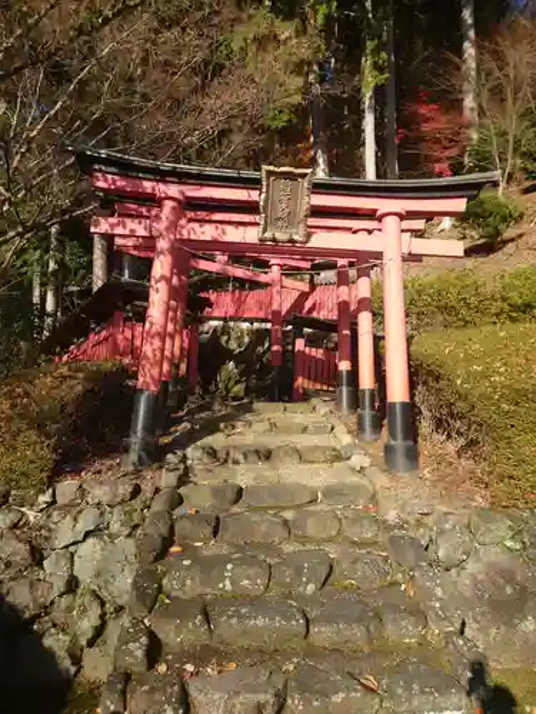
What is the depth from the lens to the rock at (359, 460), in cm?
545.7
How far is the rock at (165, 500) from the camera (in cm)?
457.8
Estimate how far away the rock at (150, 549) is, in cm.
400.8
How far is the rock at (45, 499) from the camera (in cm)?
451.6
